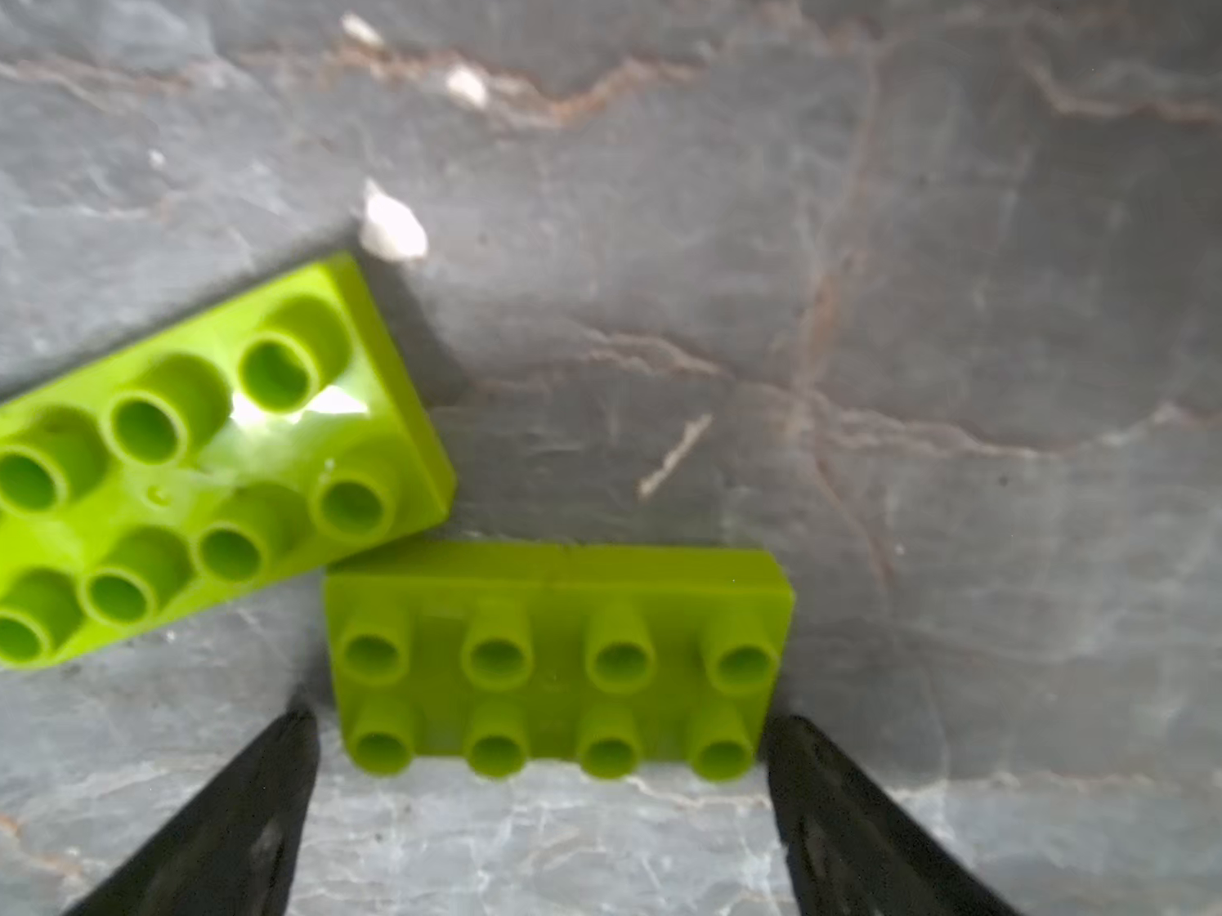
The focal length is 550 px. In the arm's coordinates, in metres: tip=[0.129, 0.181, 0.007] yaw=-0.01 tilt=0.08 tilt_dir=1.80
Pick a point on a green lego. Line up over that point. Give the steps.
Green lego: at (598, 655)
Spot straight below the gripper: (540, 734)
Error right in the picture ~ 0.008 m
Error up in the picture ~ 0.027 m
Picture right, in the arm's axes = (cos(yaw), sin(yaw)) = (cos(-0.01), sin(-0.01)) = (1.000, -0.010)
Picture up, in the arm's axes = (-sin(yaw), cos(yaw)) = (0.010, 1.000)
Move = error right * picture right + error up * picture up = 0.008 * (1.000, -0.010) + 0.027 * (0.010, 1.000) = (0.008, 0.027) m
New position = tip + move = (0.129, 0.181) + (0.008, 0.027) = (0.137, 0.208) m
Length of the move = sqrt(0.008**2 + 0.027**2) = 0.028 m
Lined up before moving (within 0.02 m)? 0.028 >= 0.02, so no
